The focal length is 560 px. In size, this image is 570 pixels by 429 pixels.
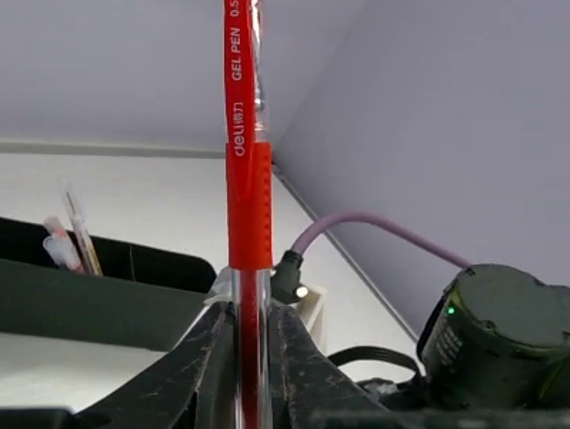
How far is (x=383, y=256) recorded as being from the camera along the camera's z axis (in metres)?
0.921

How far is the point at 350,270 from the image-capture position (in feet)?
2.885

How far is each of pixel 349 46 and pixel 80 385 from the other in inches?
27.50

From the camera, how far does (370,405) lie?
0.078 meters

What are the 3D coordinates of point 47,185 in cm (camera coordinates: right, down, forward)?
(-28.3, -3.5, 66.4)

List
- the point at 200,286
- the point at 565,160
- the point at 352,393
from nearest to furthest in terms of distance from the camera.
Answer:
the point at 352,393
the point at 200,286
the point at 565,160

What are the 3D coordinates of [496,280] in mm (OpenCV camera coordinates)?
(96, 30, 254)

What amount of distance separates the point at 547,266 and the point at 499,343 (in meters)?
0.589

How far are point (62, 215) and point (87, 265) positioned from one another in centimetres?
18.1

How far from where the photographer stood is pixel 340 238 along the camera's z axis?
0.974 m

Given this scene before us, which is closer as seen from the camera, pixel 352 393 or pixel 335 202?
pixel 352 393

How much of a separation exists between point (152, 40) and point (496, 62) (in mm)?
470

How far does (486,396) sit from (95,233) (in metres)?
0.511

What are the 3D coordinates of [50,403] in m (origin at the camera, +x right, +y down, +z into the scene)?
(-0.201, 0.162, 0.464)

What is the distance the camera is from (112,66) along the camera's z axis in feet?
2.419

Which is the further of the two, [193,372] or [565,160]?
[565,160]

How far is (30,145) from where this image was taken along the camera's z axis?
0.728m

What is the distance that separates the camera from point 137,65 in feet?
2.495

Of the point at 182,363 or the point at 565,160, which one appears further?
the point at 565,160

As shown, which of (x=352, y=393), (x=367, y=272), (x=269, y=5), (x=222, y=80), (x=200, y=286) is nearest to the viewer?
(x=352, y=393)

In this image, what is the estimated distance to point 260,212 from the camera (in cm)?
12.6

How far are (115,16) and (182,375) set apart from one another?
0.681 meters

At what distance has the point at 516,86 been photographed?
77.5 centimetres
